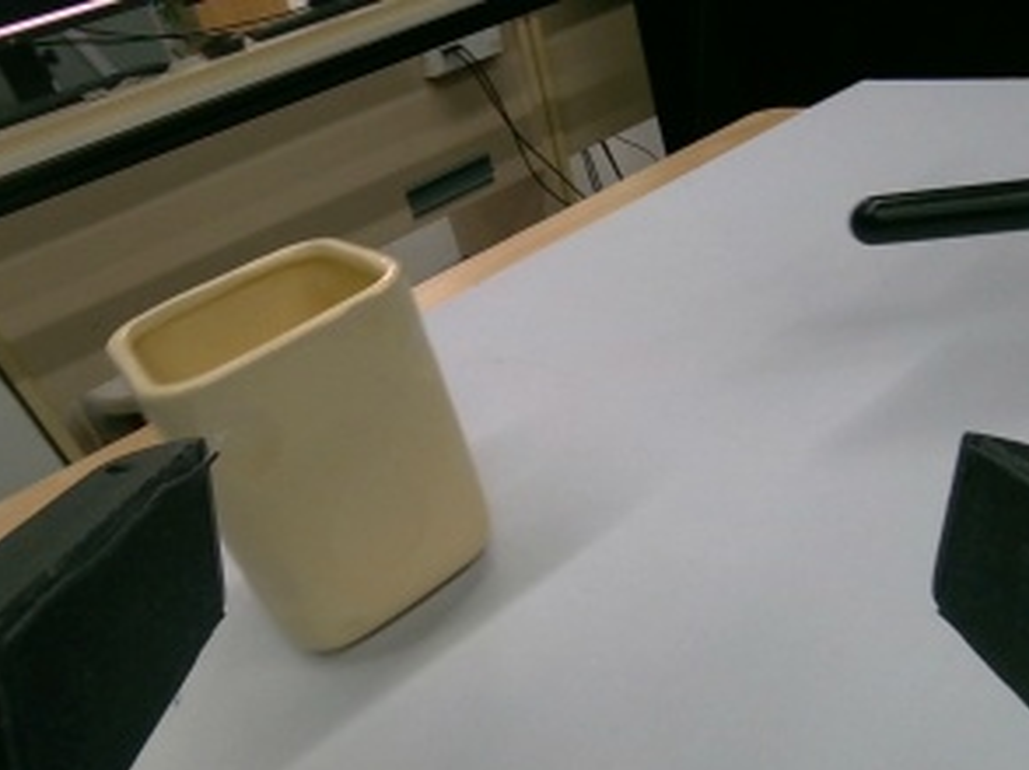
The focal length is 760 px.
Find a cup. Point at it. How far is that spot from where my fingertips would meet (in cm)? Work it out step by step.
Where the fingertips would meet: pixel (564, 463), depth ≈ 11.2 cm
Cup: pixel (278, 362), depth ≈ 19.9 cm
Ahead = object depth − fingertip depth = 19.9 − 11.2 = 8.7 cm
Right of the fingertips ≈ -6.7 cm
Down from the fingertips ≈ -2.1 cm
Distance = √(ahead² + right² + down²) = √(8.7² + (-6.7)² + (-2.1)²) = 11.2 cm
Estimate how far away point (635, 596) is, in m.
0.24
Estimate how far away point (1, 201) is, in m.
0.96
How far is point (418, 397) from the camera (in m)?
0.23
